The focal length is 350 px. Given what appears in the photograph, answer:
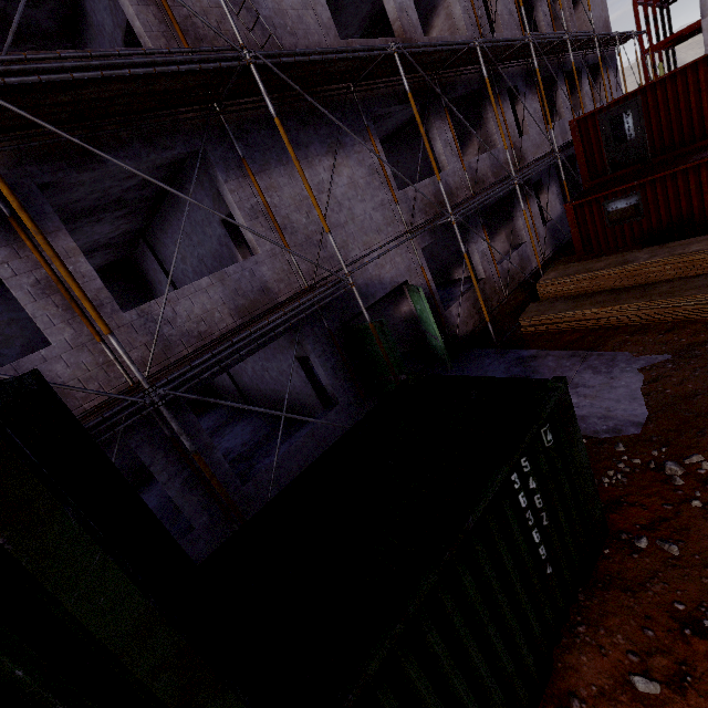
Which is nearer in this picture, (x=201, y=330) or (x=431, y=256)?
(x=201, y=330)

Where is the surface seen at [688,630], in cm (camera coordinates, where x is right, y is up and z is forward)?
(351, -290, 371)

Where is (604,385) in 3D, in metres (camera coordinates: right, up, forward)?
(5.28, -0.66, 7.45)

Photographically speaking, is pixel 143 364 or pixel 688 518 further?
pixel 143 364

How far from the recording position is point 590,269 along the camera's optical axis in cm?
1041

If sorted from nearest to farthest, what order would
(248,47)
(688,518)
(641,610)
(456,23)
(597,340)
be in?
(641,610)
(688,518)
(248,47)
(597,340)
(456,23)

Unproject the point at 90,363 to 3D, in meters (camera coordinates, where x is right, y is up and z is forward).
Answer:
(-4.30, -0.15, 5.77)

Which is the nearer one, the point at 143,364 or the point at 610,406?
the point at 143,364

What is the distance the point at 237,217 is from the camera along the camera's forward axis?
7.57m

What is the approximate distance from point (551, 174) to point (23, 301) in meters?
20.6

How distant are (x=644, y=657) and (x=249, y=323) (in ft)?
23.6

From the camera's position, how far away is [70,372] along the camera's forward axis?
221 inches

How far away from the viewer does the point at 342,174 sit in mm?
9172

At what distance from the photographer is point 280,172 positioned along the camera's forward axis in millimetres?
8055

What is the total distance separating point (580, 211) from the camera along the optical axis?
13031 mm

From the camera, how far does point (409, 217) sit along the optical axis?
35.3 ft

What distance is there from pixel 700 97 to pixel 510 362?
11092mm

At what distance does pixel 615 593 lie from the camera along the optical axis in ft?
13.7

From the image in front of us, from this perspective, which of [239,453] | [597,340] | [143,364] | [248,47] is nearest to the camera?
[143,364]

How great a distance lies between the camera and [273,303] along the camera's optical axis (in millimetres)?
7840

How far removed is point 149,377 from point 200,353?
2.96 feet

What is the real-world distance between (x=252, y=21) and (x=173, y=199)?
4.73 m

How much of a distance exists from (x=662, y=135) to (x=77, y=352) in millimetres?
18299
